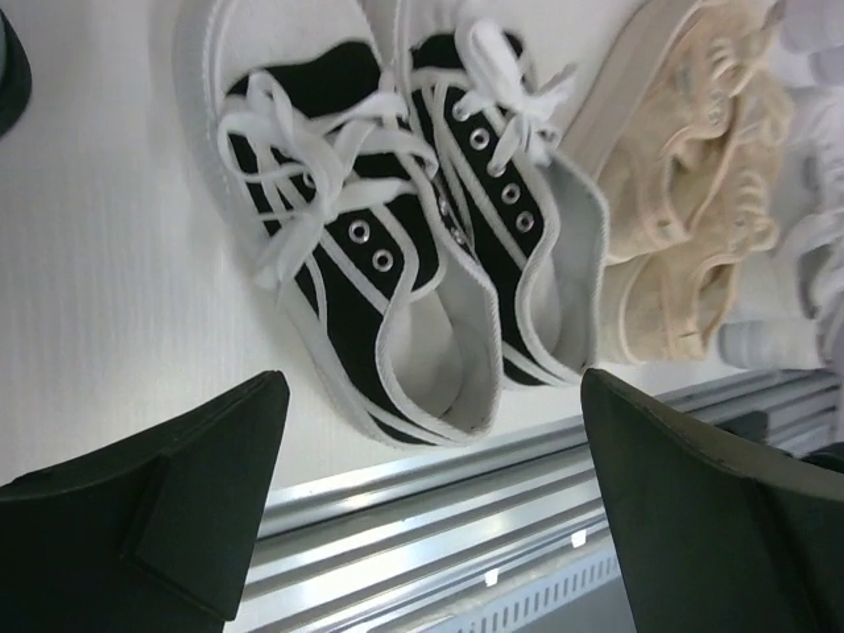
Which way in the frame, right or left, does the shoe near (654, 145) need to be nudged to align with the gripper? left
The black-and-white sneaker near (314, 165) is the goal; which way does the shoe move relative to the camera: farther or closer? closer
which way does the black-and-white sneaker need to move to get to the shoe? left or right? right
